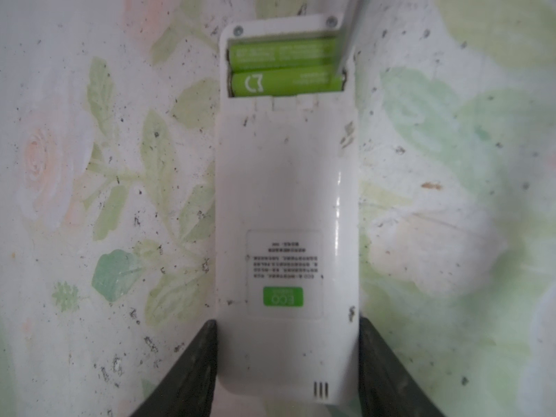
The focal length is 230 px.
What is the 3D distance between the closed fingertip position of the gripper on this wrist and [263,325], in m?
0.014

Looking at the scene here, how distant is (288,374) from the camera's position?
0.284 feet

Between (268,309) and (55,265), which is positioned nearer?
(268,309)

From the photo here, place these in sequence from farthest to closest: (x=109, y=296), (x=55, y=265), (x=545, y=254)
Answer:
1. (x=55, y=265)
2. (x=109, y=296)
3. (x=545, y=254)

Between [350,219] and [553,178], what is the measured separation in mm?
65

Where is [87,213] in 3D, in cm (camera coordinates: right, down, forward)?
(-13.6, 0.3, 17.3)

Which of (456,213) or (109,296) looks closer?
(456,213)

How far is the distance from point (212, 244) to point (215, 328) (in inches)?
1.80

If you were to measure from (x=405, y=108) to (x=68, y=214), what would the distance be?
0.231 m

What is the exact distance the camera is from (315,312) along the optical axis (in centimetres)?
8.4

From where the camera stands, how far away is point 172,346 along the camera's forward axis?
0.464 feet

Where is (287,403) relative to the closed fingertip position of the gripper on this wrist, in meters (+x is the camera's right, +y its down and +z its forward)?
(0.001, 0.038, 0.017)

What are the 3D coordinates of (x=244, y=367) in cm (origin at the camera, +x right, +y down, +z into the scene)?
(-1.2, 5.5, 8.9)

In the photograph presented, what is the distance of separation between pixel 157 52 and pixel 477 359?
0.680 feet

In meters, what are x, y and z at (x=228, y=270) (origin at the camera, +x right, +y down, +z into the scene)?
(-0.019, 0.022, 0.091)

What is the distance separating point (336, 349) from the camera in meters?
0.084

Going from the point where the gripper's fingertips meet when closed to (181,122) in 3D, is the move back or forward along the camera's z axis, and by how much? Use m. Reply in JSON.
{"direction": "forward", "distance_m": 0.039}

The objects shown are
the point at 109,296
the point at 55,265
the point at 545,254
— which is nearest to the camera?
the point at 545,254

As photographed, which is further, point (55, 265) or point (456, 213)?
point (55, 265)

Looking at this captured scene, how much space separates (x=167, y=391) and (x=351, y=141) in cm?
9.1

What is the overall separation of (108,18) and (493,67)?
0.220 metres

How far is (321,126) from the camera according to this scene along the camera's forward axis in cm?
8.4

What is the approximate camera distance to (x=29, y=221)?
8.17 inches

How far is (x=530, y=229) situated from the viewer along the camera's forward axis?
0.074m

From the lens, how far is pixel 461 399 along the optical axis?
0.275 ft

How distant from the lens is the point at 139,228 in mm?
151

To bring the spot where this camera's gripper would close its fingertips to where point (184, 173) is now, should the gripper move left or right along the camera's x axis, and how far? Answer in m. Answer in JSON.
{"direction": "left", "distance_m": 0.056}
